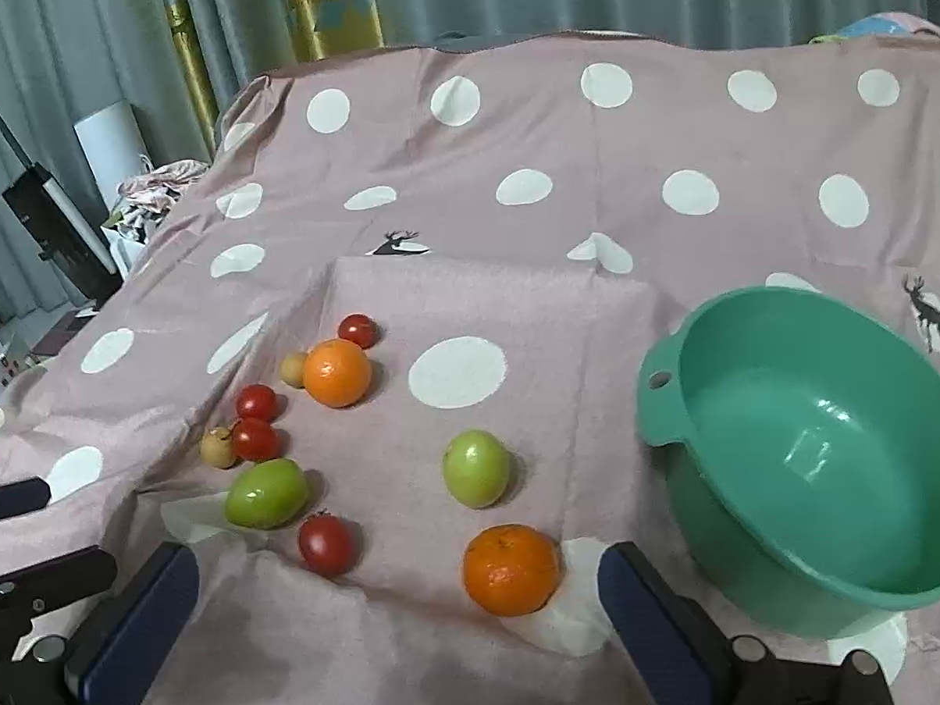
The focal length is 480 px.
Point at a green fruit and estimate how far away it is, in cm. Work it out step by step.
Position in the image: (273, 490)
Endpoints: (255, 465), (275, 527)
Size in pixels = sqrt((275 - 255)^2 + (527 - 465)^2) = 65 px
Real size ≈ 3.6 cm
Distance = focal length * real size / size in pixels = 480 * 3.6 / 65 = 26.6 cm
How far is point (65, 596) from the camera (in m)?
0.129
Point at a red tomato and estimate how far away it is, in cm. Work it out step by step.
Position in the image: (325, 542)
Endpoints: (313, 516), (339, 574)
Size in pixels = sqrt((339 - 313)^2 + (574 - 516)^2) = 64 px
Real size ≈ 3.3 cm
Distance = focal length * real size / size in pixels = 480 * 3.3 / 64 = 24.8 cm
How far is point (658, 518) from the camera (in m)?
0.204
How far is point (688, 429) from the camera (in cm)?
16.7
